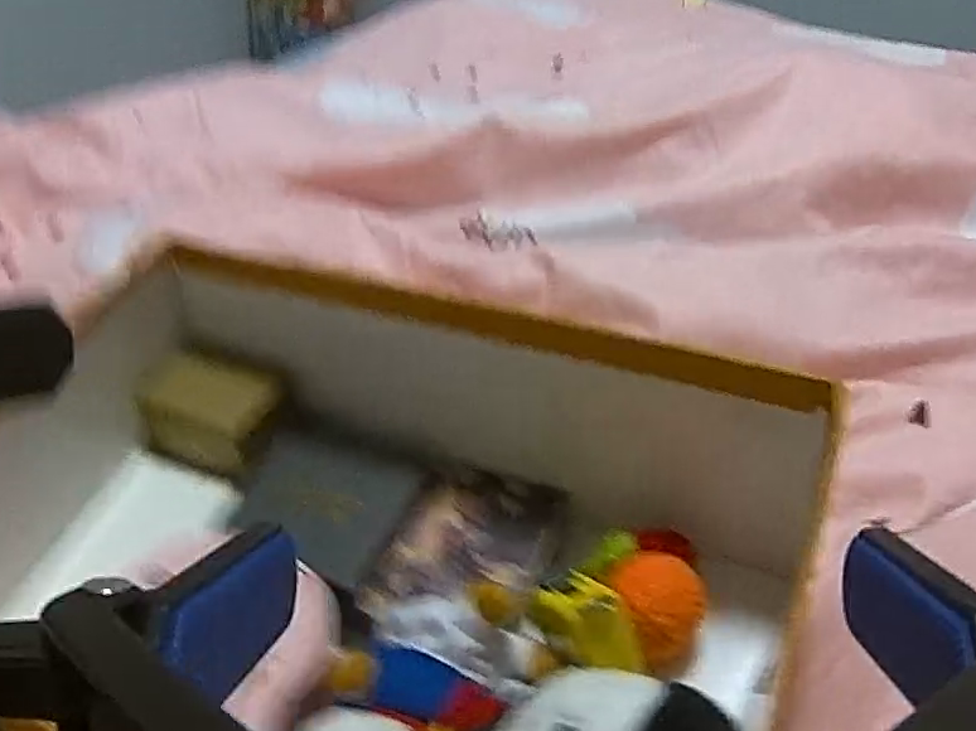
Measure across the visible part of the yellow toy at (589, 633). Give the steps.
Actual span ≈ 2.8 cm
Edges: (559, 656), (625, 608)
Apparent span = √((625 − 559)² + (656 − 608)²) = 82 px
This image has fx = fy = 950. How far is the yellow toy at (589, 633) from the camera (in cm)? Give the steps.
Depth = focal length × actual span / apparent span = 950 × 2.8 / 82 = 32.4 cm
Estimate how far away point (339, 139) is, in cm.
65.3
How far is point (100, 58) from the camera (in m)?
1.700
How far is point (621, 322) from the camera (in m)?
0.501
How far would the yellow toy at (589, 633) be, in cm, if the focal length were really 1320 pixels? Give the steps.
Depth = focal length × actual span / apparent span = 1320 × 2.8 / 82 = 45.1 cm
